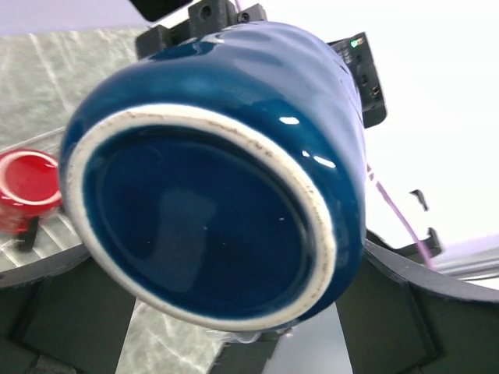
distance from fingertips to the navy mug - 8.4 centimetres
